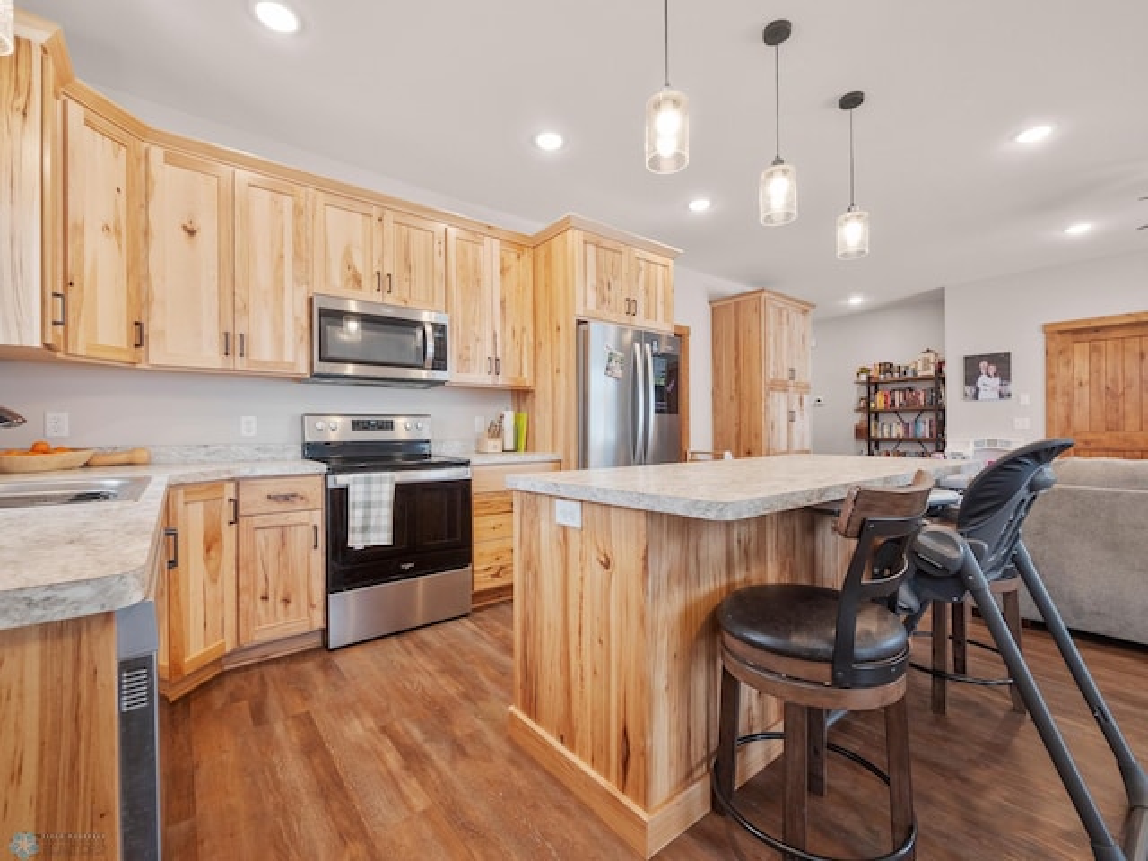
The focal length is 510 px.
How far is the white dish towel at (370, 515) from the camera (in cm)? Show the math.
Opposite edges: (370, 473), (371, 547)
Real size ≈ 37.4 cm
Apparent size = √((371 - 370)² + (547 - 473)²) = 74 px
Distance from the camera = focal length × real size / apparent size = 510 × 37.4 / 74 = 257.8 cm
